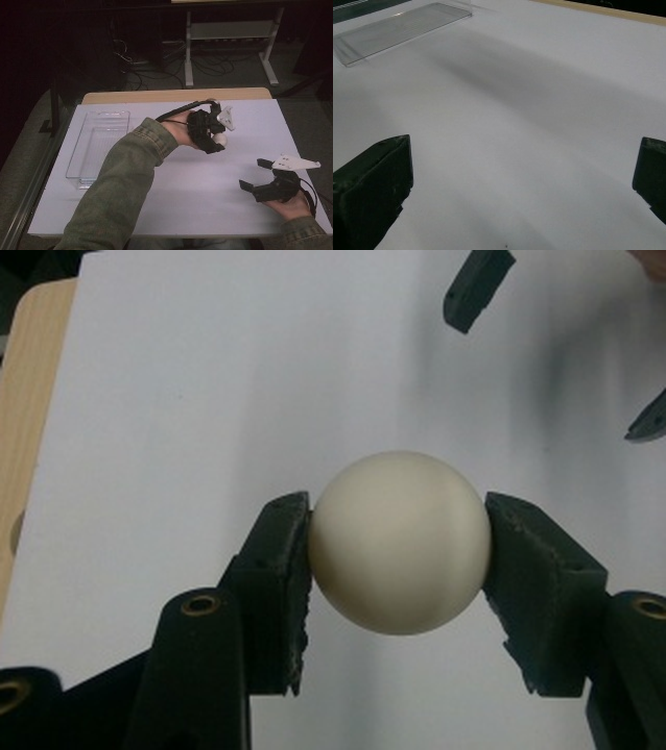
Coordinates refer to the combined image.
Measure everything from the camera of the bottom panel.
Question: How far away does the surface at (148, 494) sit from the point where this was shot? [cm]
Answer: 34.6cm.

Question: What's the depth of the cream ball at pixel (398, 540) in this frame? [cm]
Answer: It's 7.7cm away.

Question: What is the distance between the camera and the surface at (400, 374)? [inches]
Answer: The depth is 11.9in.

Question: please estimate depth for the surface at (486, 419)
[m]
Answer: It's about 0.277m away.

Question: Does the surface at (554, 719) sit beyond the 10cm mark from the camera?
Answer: yep

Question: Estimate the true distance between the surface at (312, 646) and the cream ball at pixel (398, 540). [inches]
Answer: About 8.6in apart.

